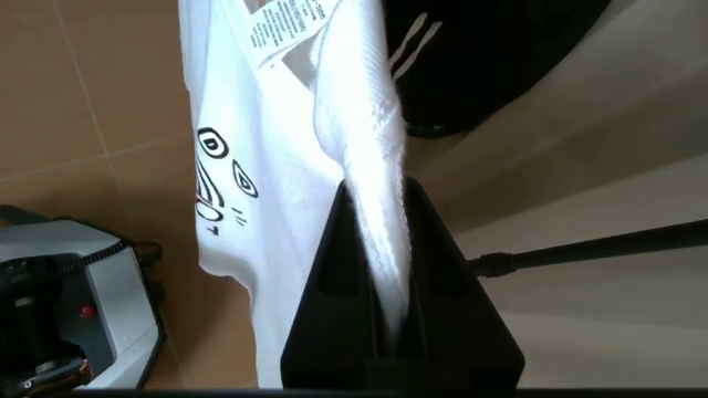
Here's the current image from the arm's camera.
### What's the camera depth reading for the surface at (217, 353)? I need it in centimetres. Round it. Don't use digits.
one hundred two centimetres

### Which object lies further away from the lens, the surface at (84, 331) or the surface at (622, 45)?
the surface at (84, 331)

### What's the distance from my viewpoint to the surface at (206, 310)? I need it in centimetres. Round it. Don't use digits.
one hundred four centimetres

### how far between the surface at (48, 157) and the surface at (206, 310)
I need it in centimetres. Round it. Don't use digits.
sixty-two centimetres

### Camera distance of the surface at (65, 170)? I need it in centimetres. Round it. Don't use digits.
ninety-nine centimetres

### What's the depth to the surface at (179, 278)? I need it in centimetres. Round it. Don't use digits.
one hundred three centimetres

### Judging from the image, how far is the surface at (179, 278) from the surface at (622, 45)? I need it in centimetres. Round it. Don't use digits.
one hundred twelve centimetres

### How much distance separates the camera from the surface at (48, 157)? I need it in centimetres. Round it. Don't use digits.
ninety-eight centimetres

